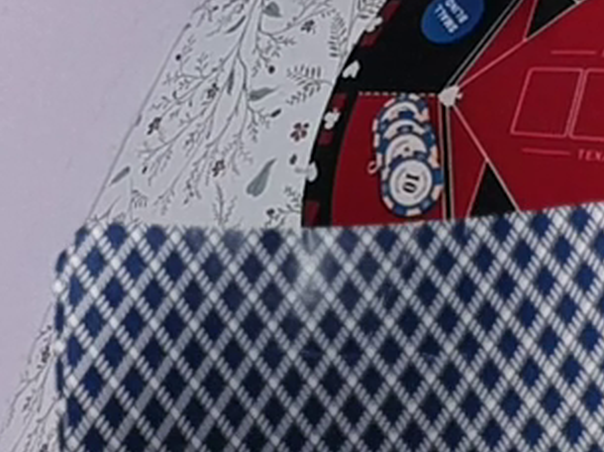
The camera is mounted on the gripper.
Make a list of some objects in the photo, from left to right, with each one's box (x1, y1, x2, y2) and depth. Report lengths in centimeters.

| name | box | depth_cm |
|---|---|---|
| poker chip | [376, 95, 430, 125] | 43.3 |
| poker chip | [376, 119, 430, 141] | 42.0 |
| poker chip | [378, 133, 438, 169] | 41.3 |
| poker chip | [382, 157, 444, 218] | 40.1 |

